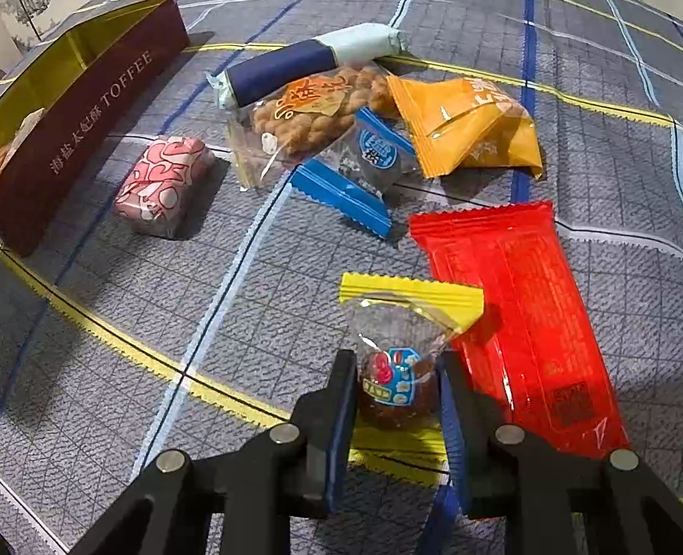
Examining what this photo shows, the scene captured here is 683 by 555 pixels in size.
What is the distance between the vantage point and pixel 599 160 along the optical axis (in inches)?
6.24

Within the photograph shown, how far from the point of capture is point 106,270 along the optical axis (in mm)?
165

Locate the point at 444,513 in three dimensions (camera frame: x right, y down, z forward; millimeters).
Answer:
(30, 77, 103)

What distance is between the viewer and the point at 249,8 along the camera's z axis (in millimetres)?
293

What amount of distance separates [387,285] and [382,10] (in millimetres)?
266

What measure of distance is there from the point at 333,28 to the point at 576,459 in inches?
11.84

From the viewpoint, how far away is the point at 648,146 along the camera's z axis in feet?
0.529

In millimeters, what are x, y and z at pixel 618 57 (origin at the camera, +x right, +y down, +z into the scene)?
(219, -180, 209)

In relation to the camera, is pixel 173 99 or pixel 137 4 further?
pixel 137 4

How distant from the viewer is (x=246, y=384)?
0.132 metres

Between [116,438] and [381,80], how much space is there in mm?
210

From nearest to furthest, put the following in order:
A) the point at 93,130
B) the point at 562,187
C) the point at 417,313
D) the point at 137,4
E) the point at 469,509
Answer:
the point at 469,509, the point at 417,313, the point at 562,187, the point at 93,130, the point at 137,4

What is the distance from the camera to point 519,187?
0.513ft

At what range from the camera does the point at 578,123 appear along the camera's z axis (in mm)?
173

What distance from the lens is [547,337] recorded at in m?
0.112

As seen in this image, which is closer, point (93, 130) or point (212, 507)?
point (212, 507)

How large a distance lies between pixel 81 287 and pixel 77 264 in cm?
1.7

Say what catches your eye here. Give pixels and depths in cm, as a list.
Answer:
- grey-blue cloth (680, 327): 11.1 cm
